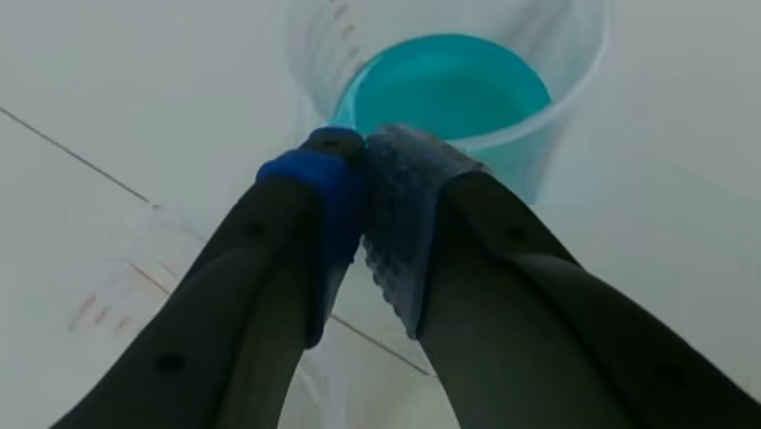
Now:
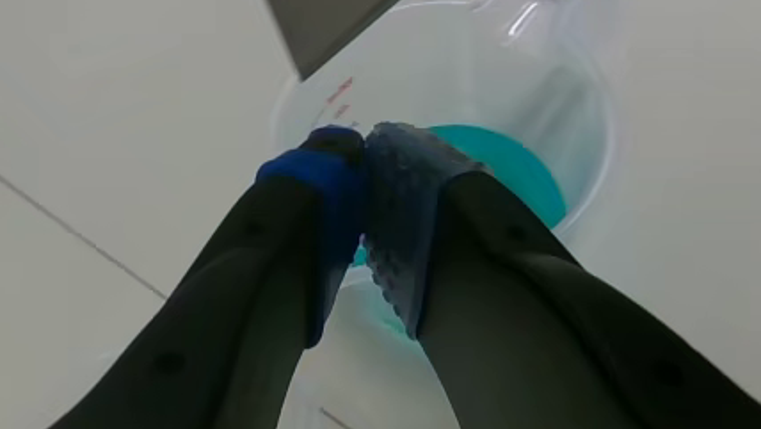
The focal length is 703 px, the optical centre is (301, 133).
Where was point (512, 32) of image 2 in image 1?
out of view
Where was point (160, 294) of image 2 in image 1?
[154, 201]
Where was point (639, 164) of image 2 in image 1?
[618, 73]
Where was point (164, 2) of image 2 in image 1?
out of view
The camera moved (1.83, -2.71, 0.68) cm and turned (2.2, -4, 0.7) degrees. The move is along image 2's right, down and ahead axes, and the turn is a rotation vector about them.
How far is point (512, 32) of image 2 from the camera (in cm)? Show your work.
Match in image 1: out of view, so can't triangulate
Depth ≈ 23.3 cm
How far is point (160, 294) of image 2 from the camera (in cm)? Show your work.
Match in image 1: (154, 201)
Lens distortion: small
Corrected for the turn = (154, 201) rotated by (-2.2, 4, -0.7) degrees = (205, 229)
Parallax in y = 229 - 294 = -65 px
Pixels from centre = 229 - 133 = 96 px
Depth = (focal length * move down - pixels from centre * move ahead) / parallax = (703 * (-2.71) - 96 * 0.68) / (-65) = (-1905.13 - 65.28) / (-65) = -1970.41 / (-65) = 30.3 cm
